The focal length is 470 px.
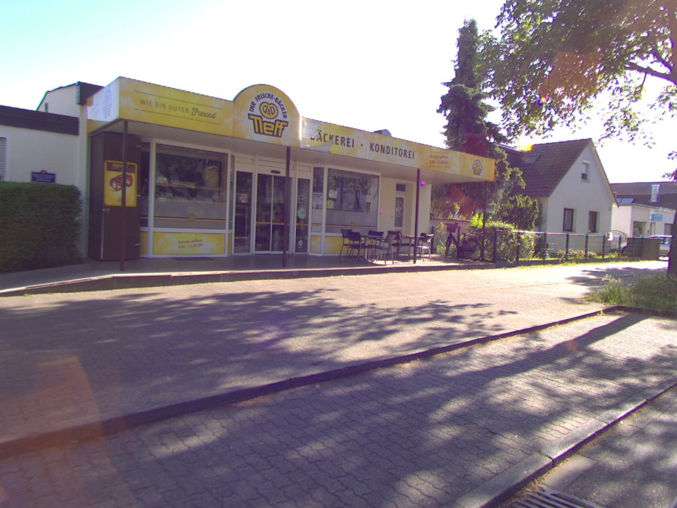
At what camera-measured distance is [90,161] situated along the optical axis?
10158 mm

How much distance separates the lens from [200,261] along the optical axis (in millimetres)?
9863

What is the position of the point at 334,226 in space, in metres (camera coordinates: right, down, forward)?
(-0.11, -0.79, 13.88)

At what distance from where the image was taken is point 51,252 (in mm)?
8751

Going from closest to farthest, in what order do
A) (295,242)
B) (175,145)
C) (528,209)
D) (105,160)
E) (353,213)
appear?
1. (105,160)
2. (175,145)
3. (353,213)
4. (295,242)
5. (528,209)

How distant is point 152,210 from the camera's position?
10.4 meters

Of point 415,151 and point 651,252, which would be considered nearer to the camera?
point 415,151

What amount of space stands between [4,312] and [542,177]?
24.6 m

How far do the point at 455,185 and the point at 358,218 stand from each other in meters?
6.76

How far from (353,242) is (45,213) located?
282 inches

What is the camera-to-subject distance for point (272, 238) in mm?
12888

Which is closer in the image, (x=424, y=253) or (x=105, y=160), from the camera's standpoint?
(x=105, y=160)

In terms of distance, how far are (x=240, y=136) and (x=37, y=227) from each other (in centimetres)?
418

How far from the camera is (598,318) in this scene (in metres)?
8.19

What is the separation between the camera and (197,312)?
20.9 ft

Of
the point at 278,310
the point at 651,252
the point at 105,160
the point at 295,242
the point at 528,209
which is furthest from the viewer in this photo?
the point at 651,252

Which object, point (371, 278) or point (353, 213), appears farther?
point (353, 213)

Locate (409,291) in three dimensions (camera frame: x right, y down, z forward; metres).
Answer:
(1.38, 0.70, 9.18)

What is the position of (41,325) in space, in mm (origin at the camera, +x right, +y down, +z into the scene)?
(-3389, 778, 5351)

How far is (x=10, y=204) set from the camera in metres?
8.02

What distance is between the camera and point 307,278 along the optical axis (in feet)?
32.8

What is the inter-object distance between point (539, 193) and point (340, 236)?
1067 cm

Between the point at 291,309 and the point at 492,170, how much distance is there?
36.2 feet
